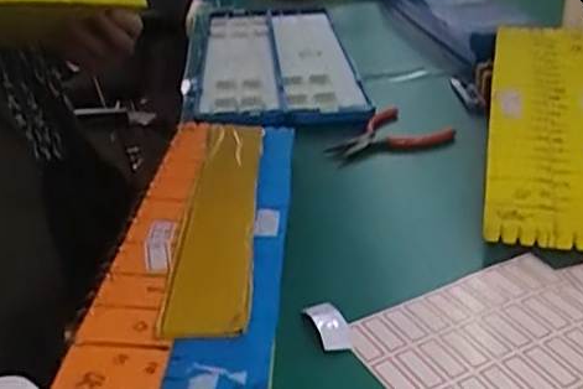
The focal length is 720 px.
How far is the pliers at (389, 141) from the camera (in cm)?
64.0
